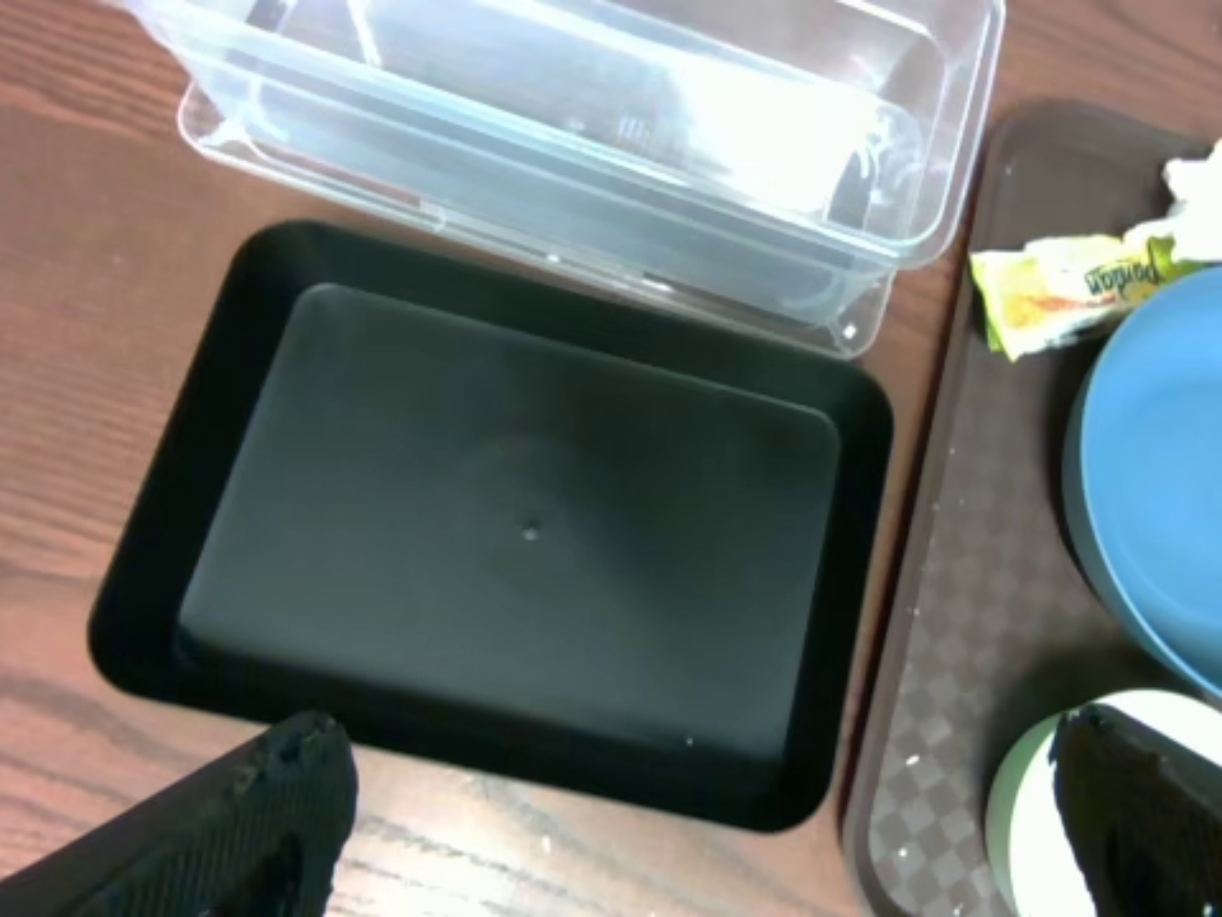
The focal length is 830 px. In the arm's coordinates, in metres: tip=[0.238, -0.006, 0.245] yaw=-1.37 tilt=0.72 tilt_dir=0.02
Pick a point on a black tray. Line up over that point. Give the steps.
Black tray: pixel (497, 538)
Spot straight below the gripper: (599, 691)
Gap right in the image ≈ -0.044 m
Gap up in the image ≈ 0.061 m
Image right, in the arm's axes = (cos(yaw), sin(yaw)) = (cos(-1.37), sin(-1.37)) = (0.199, -0.980)
Image up, in the arm's axes = (-sin(yaw), cos(yaw)) = (0.980, 0.199)
Move = gap right × image right + gap up × image up = -0.044 × (0.199, -0.980) + 0.061 × (0.980, 0.199) = (0.051, 0.055) m
Goal = tip + move = (0.238, -0.006) + (0.051, 0.055) = (0.289, 0.049) m
Distance to move = √(0.051² + 0.055²) = 0.075 m
Lined up already (within 0.02 m)? 0.075 ≥ 0.02, so no
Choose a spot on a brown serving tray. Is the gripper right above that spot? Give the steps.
Brown serving tray: pixel (1006, 645)
Spot straight below the gripper: (599, 691)
Gap right in the image ≈ 0.178 m
Gap up in the image ≈ 0.020 m
Image right, in the arm's axes = (cos(yaw), sin(yaw)) = (cos(-1.37), sin(-1.37)) = (0.199, -0.980)
Image up, in the arm's axes = (-sin(yaw), cos(yaw)) = (0.980, 0.199)
Move = gap right × image right + gap up × image up = 0.178 × (0.199, -0.980) + 0.020 × (0.980, 0.199) = (0.055, -0.170) m
Goal = tip + move = (0.238, -0.006) + (0.055, -0.170) = (0.293, -0.176) m
Distance to move = √(0.055² + (-0.170)²) = 0.179 m
Lined up (within 0.02 m)? 0.179 ≥ 0.02, so no
